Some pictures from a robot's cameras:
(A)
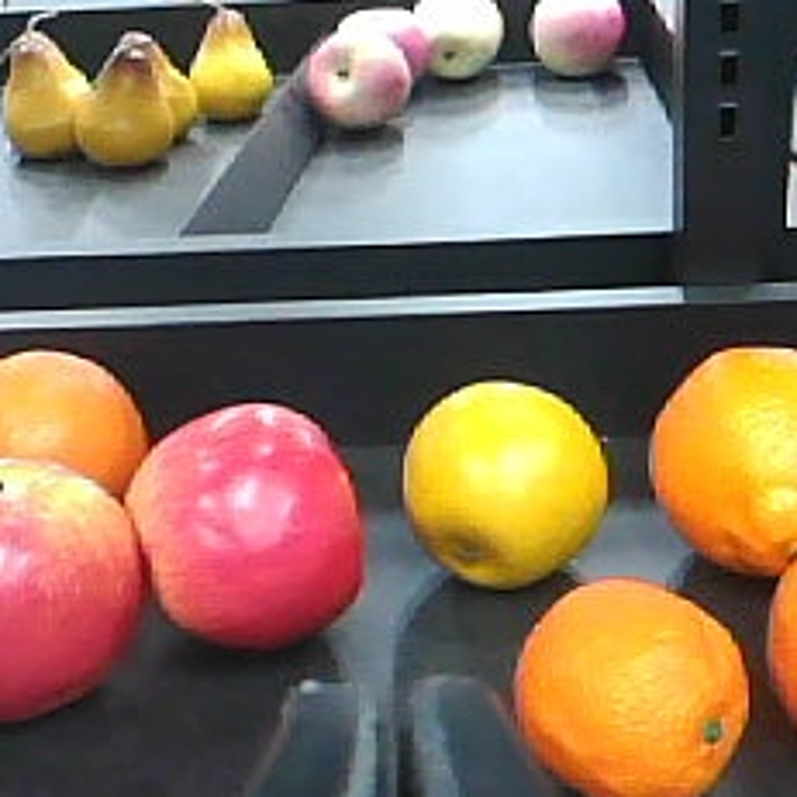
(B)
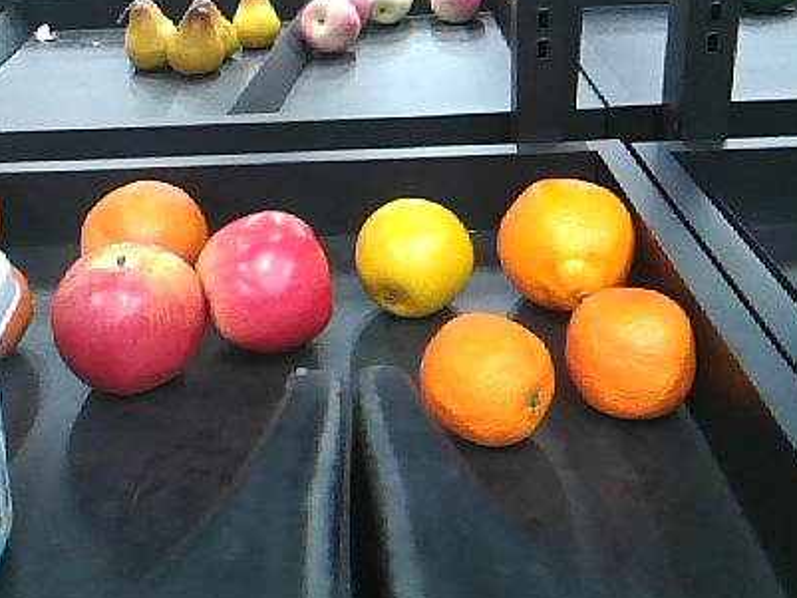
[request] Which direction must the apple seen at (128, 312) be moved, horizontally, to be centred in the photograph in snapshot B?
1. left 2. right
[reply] 2. right
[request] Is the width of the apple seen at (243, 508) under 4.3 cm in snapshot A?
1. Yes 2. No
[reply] 2. No
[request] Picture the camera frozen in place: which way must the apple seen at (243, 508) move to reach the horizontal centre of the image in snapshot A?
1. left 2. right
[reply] 2. right
